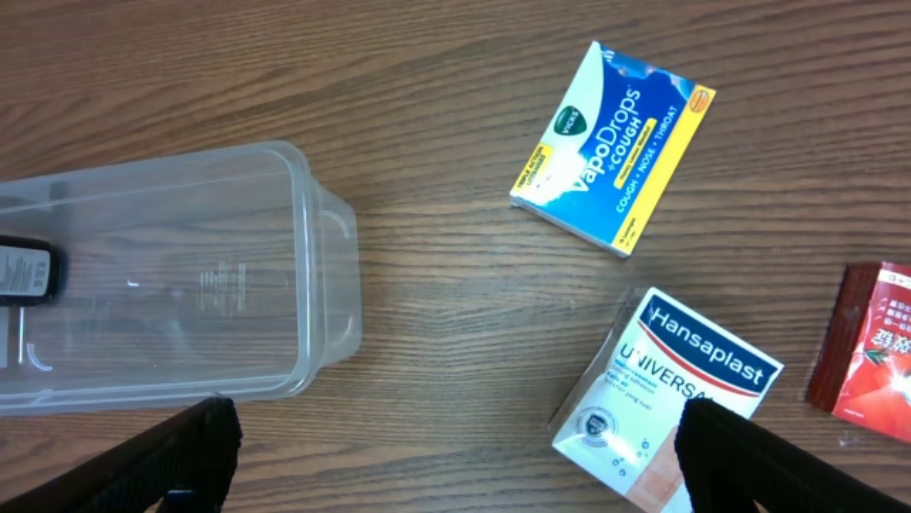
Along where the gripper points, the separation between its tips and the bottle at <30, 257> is 24.6 centimeters.
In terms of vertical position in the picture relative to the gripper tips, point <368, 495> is further down.
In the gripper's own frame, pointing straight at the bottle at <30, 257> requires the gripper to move down.
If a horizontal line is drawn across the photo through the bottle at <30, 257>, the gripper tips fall below it.
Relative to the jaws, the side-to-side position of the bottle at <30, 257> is 32.7 centimeters to the left.
